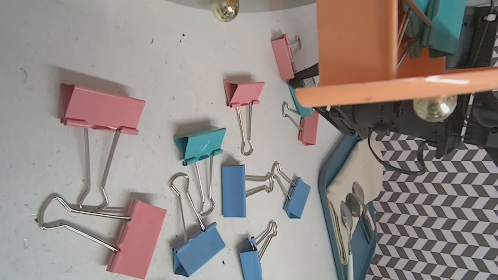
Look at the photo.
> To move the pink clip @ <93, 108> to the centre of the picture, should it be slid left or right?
right
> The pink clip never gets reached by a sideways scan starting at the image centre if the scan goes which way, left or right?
right
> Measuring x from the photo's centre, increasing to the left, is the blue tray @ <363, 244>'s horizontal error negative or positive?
negative
